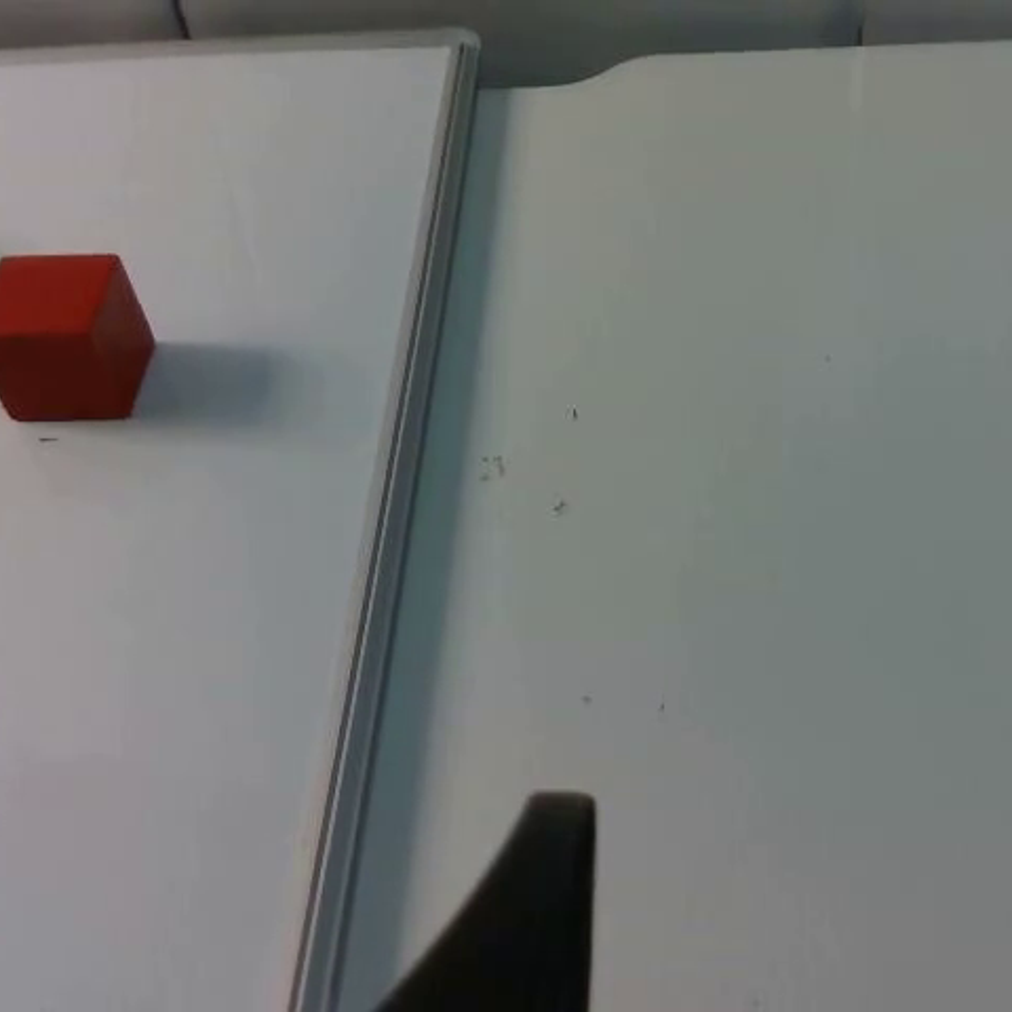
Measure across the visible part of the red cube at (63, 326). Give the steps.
Physical size ≈ 6.7 cm
Endpoints: (63, 256), (63, 420)
Size in pixels = 420 - 256 = 164 px
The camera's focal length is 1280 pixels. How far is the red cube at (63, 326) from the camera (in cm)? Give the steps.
Distance = focal length · physical size / size in pixels = 1280 · 6.7 / 164 = 52.3 cm
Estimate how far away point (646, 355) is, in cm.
56.7
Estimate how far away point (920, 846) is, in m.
0.410
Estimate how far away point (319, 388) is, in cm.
55.2
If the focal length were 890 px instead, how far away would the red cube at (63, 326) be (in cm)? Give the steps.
Distance = focal length · physical size / size in pixels = 890 · 6.7 / 164 = 36.4 cm
